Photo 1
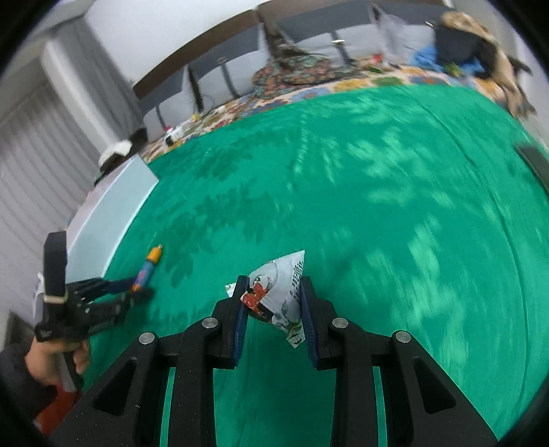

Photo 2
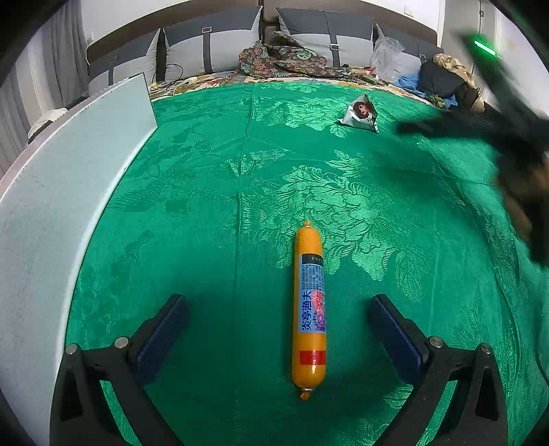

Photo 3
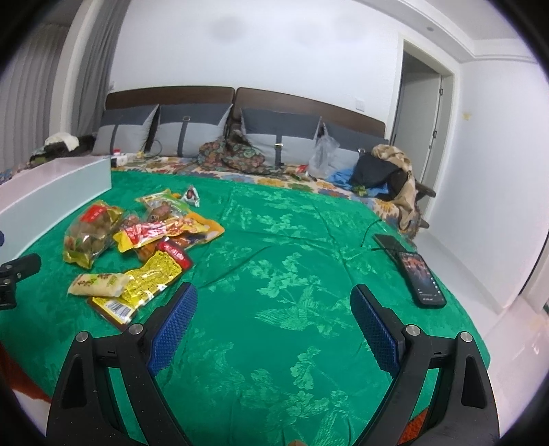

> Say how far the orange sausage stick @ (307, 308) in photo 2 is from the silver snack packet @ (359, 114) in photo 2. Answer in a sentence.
The vector from the orange sausage stick @ (307, 308) in photo 2 to the silver snack packet @ (359, 114) in photo 2 has a length of 25.0 centimetres.
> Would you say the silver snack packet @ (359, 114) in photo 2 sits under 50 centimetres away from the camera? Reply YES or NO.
YES.
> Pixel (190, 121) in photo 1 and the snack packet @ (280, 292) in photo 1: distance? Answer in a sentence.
Between pixel (190, 121) in photo 1 and the snack packet @ (280, 292) in photo 1, the distance is 133.7 centimetres.
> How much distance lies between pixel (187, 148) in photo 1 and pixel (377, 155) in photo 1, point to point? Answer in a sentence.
Pixel (377, 155) in photo 1 lies at a distance from pixel (187, 148) in photo 1 of about 54.3 centimetres.
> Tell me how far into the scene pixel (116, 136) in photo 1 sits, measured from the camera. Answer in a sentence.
Looking through the camera, pixel (116, 136) in photo 1 is about 146.3 centimetres away.
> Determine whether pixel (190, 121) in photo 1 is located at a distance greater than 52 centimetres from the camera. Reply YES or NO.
YES.
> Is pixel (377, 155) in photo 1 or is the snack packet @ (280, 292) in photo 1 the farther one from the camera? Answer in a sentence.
Of pixel (377, 155) in photo 1 and the snack packet @ (280, 292) in photo 1, the one sitting further away is pixel (377, 155) in photo 1.
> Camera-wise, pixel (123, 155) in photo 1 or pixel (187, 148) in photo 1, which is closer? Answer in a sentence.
The nearer to the camera, of pixel (123, 155) in photo 1 and pixel (187, 148) in photo 1, is pixel (187, 148) in photo 1.
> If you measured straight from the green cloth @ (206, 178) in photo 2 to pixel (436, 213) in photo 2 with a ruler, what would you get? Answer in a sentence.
The real-world distance between the green cloth @ (206, 178) in photo 2 and pixel (436, 213) in photo 2 is approximately 21.2 centimetres.
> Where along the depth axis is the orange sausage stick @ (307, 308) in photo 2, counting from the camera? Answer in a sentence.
Measured from the camera, the orange sausage stick @ (307, 308) in photo 2 is 9.5 centimetres away.
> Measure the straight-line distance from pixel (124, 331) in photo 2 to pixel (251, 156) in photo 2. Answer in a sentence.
Between pixel (124, 331) in photo 2 and pixel (251, 156) in photo 2, the distance is 18.2 centimetres.
